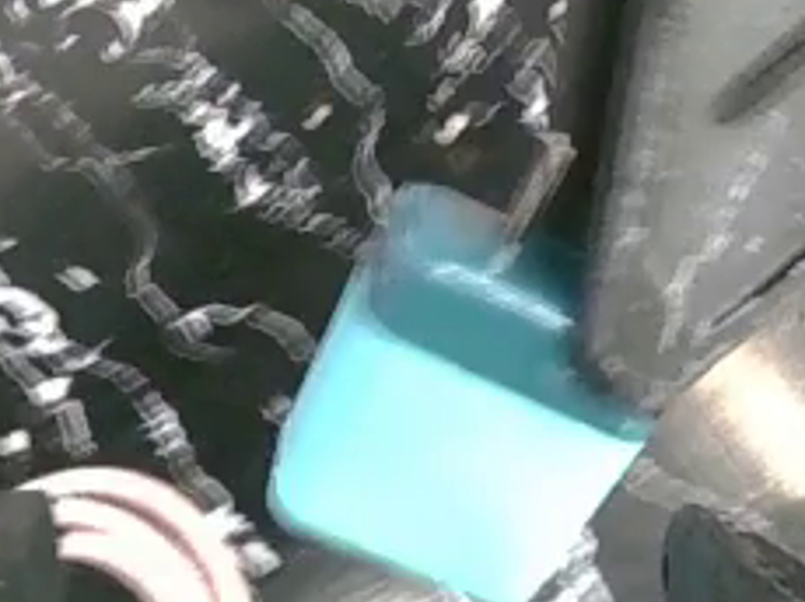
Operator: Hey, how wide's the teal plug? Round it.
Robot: 4 cm
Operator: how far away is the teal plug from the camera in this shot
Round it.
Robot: 17 cm
